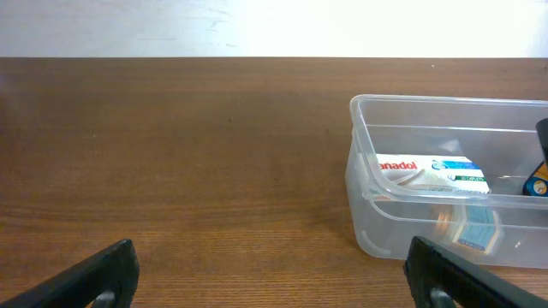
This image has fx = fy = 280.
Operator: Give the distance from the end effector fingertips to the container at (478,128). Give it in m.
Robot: 0.311
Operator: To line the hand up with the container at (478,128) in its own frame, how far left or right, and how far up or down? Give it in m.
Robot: right by 0.223, down by 0.036
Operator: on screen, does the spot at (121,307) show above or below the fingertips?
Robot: below
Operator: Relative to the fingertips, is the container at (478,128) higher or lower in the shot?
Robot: higher
